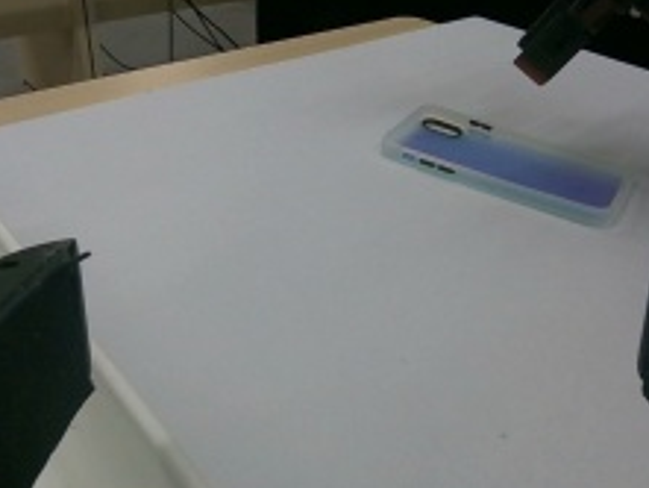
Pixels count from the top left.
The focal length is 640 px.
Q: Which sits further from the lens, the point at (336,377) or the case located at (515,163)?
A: the case located at (515,163)
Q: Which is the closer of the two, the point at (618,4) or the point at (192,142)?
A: the point at (618,4)
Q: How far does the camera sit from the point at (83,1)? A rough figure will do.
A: 167 centimeters
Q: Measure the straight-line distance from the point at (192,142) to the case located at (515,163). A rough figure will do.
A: 21 centimeters
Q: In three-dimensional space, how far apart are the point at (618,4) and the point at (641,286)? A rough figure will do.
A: 15 centimeters
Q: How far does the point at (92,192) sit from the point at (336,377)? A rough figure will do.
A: 19 centimeters
